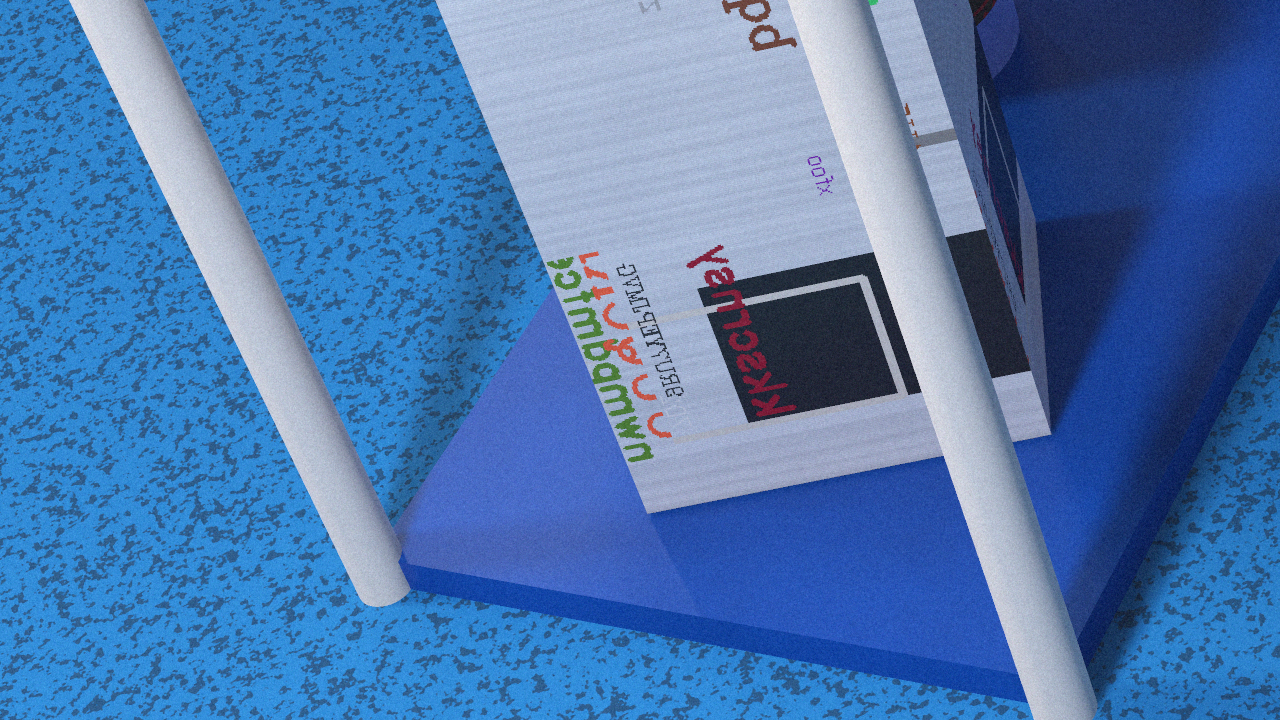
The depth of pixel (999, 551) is 741 mm.
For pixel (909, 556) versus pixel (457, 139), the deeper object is pixel (457, 139).
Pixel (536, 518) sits 845 mm from the camera.
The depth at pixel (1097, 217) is 861 mm.
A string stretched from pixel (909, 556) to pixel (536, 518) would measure 82 mm.
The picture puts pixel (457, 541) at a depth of 847 mm.
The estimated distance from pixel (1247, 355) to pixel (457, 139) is 211 mm.
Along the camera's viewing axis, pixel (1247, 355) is 830 mm out.
